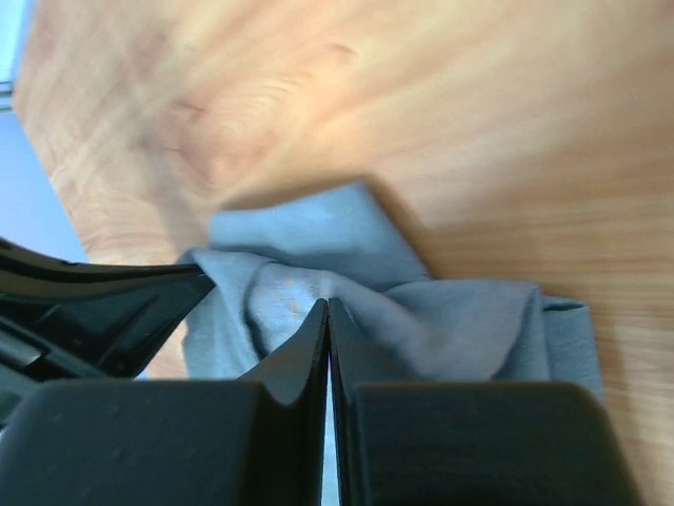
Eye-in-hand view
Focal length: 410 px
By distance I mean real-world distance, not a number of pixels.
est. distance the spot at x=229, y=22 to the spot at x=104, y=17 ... 13.2 cm
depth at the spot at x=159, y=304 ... 24.3 cm
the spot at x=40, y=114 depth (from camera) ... 44.8 cm
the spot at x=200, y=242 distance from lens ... 28.4 cm
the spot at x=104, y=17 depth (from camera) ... 25.0 cm
